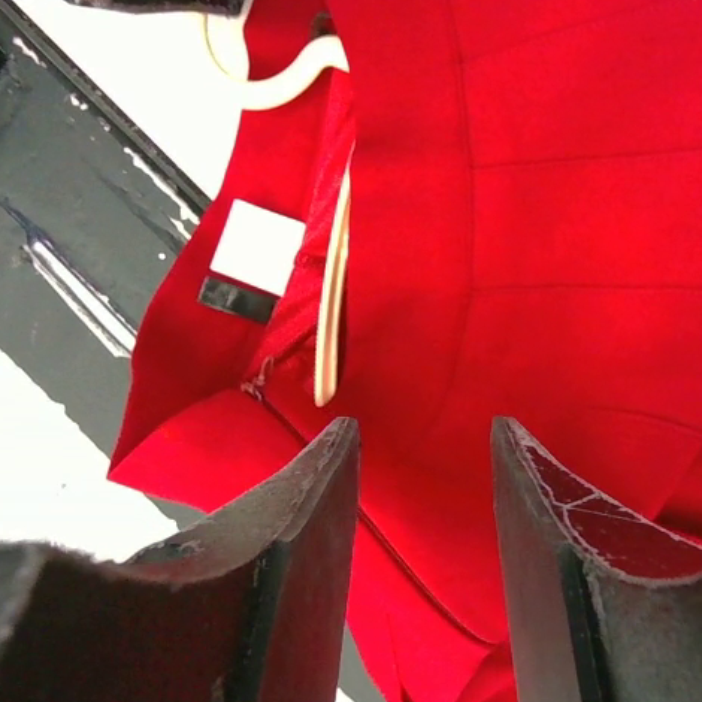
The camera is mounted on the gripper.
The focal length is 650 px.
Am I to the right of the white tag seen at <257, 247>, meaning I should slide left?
yes

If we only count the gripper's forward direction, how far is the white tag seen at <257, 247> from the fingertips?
approximately 4.5 inches

